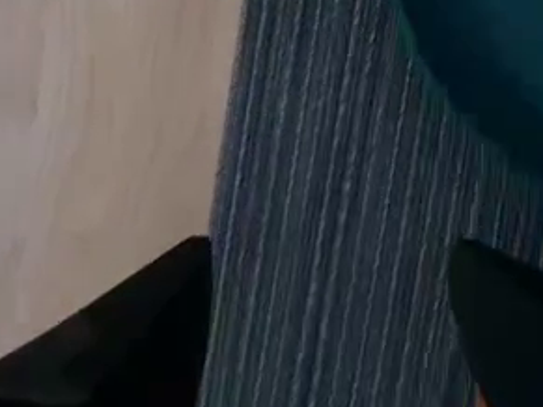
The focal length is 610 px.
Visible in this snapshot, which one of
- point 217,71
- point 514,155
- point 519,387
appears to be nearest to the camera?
point 519,387

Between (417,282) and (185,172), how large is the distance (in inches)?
3.79

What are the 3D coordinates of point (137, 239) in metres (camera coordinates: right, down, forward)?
(-0.054, 0.014, 0.245)

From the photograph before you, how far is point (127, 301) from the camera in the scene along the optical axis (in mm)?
78

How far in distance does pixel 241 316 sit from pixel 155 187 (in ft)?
0.20

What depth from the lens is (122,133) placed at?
0.810 ft

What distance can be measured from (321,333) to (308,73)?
9.2 centimetres

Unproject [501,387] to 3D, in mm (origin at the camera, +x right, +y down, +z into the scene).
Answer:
(33, 26, 89)

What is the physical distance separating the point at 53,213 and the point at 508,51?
0.19 m

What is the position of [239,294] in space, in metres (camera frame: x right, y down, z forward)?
(-0.012, 0.033, 0.226)

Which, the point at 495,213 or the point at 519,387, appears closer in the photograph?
the point at 519,387

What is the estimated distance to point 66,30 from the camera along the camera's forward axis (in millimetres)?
257

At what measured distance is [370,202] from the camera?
0.679ft

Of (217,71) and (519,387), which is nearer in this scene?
(519,387)

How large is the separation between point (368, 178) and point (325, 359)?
65 millimetres

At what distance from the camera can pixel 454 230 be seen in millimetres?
196

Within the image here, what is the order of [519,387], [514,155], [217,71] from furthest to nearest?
[217,71] → [514,155] → [519,387]

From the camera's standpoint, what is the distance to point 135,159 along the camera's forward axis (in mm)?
245

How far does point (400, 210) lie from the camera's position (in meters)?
0.20

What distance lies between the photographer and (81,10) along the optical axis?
254 mm

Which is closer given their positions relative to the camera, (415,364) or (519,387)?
(519,387)

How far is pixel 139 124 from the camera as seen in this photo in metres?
0.24

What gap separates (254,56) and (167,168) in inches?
2.22
